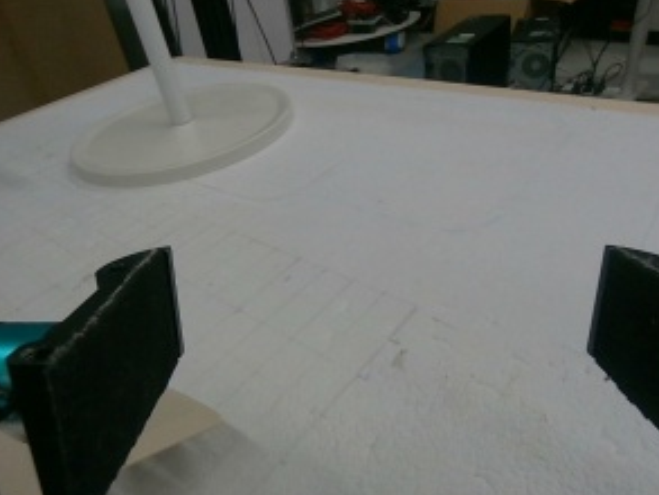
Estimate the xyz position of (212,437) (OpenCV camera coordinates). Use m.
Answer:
(-0.046, 0.075, 0.193)

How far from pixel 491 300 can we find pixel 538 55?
1.655 meters

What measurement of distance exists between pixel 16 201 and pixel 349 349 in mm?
338

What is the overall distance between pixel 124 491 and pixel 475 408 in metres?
0.135

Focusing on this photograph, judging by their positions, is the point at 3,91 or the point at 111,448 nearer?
the point at 111,448

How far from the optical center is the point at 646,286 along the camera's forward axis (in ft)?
0.267

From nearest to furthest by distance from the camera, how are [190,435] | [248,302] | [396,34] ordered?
[190,435] < [248,302] < [396,34]

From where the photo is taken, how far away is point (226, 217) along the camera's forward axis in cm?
33.1

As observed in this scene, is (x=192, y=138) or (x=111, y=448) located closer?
(x=111, y=448)

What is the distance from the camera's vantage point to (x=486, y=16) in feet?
6.151

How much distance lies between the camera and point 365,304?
0.790ft

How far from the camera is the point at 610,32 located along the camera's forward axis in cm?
250.5

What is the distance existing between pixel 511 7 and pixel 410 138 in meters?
2.360

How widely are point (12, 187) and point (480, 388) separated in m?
0.429

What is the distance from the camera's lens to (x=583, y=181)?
0.986 ft

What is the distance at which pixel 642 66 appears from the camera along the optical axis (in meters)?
2.145

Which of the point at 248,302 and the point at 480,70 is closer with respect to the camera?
the point at 248,302

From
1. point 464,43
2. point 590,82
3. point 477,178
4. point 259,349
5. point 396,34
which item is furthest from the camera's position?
point 396,34

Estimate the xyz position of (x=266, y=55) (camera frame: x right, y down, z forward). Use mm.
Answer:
(-312, -955, 2431)

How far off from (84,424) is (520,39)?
1852 mm

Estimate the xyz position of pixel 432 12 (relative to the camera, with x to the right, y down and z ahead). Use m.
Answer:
(0.659, -1.495, 3.102)

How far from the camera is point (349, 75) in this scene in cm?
53.9

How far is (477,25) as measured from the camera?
179.6 centimetres
